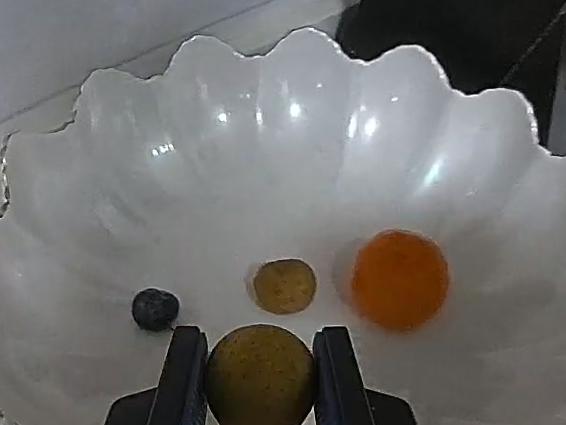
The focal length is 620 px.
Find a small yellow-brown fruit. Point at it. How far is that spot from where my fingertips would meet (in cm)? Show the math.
Where the fingertips would meet: at (258, 348), depth ≈ 13.1 cm
Small yellow-brown fruit: at (284, 285), depth ≈ 26.8 cm
Forward = object depth - fingertip depth = 26.8 - 13.1 = 13.7 cm
Right of the fingertips ≈ 1.1 cm
Down from the fingertips ≈ 0.8 cm
Total distance = sqrt(forward^2 + right^2 + down^2) = sqrt(13.7^2 + 1.1^2 + 0.8^2) = 13.8 cm
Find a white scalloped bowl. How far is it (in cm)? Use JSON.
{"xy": [167, 150], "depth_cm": 32.0}
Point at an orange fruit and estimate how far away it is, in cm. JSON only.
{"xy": [402, 280], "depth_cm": 25.8}
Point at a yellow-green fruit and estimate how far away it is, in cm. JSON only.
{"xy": [262, 385], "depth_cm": 10.7}
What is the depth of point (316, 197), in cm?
33.2
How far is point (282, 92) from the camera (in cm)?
34.2
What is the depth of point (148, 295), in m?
0.269
